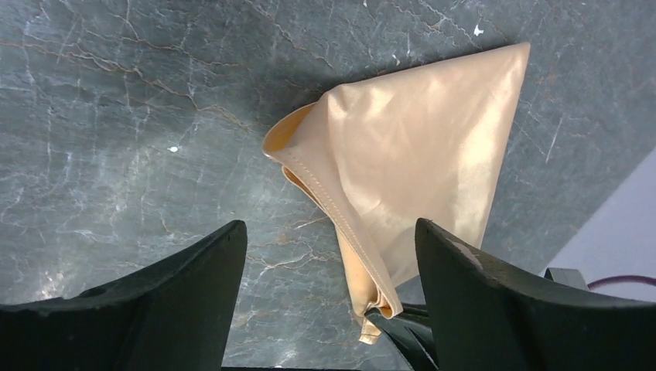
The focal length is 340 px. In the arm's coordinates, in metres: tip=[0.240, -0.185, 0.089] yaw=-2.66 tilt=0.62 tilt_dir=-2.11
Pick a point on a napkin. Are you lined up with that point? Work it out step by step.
Napkin: pixel (418, 154)
Spot straight below the gripper: (260, 155)
Error right in the picture ≈ 0.132 m
Error up in the picture ≈ -0.033 m
Picture right, in the arm's axes = (cos(yaw), sin(yaw)) = (cos(-2.66), sin(-2.66)) = (-0.886, -0.463)
Picture up, in the arm's axes = (-sin(yaw), cos(yaw)) = (0.463, -0.886)
Move = error right · picture right + error up · picture up = 0.132 · (-0.886, -0.463) + (-0.033) · (0.463, -0.886) = (-0.132, -0.032) m
New position = tip + move = (0.240, -0.185) + (-0.132, -0.032) = (0.108, -0.217) m
Length of the move = √((-0.132)² + (-0.032)²) = 0.136 m
Lined up (within 0.02 m)? 0.136 ≥ 0.02, so no
